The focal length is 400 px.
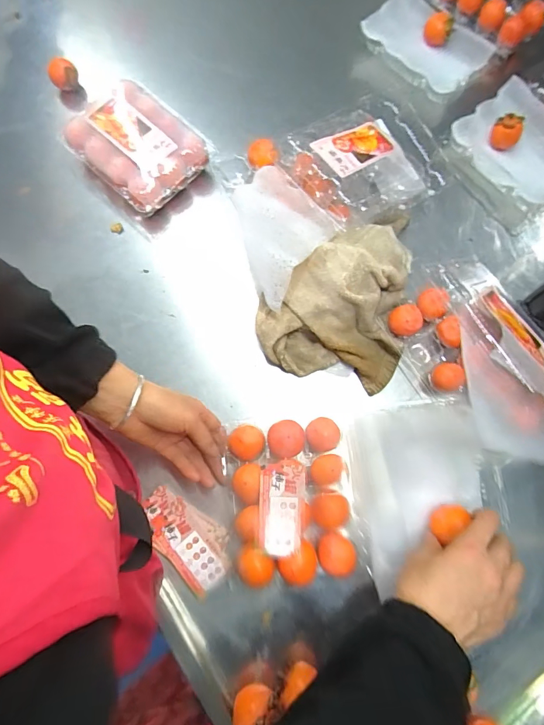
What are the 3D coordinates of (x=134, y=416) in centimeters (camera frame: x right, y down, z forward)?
(-14.1, 5.5, 41.0)

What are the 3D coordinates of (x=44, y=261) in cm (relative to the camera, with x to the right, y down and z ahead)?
(-32.1, -14.3, 56.6)

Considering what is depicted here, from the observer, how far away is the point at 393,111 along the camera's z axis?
2.065 ft

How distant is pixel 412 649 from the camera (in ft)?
0.99

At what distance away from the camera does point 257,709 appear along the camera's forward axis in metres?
0.39

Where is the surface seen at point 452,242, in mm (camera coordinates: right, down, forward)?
(274, -182, 610)

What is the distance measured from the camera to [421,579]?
0.36 meters

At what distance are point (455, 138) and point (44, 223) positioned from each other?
641 millimetres

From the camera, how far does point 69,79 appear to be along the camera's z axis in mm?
637

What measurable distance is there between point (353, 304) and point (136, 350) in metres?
0.30

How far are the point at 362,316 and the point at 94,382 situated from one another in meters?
0.32

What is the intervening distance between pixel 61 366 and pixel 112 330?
0.686 ft

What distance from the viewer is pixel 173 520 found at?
47.4 centimetres

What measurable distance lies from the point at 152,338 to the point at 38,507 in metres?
0.36

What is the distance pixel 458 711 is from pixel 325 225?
0.50m

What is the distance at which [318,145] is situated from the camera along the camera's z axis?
49.2 cm

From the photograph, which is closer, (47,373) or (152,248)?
(47,373)

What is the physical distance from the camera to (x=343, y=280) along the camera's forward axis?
1.649 ft

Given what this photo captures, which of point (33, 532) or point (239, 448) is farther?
point (239, 448)

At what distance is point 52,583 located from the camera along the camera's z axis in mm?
194

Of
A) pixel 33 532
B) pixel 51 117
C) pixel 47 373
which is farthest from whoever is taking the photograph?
pixel 51 117

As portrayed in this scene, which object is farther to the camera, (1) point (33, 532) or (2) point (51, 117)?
(2) point (51, 117)

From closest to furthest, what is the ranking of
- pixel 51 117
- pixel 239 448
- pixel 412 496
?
pixel 239 448 → pixel 412 496 → pixel 51 117
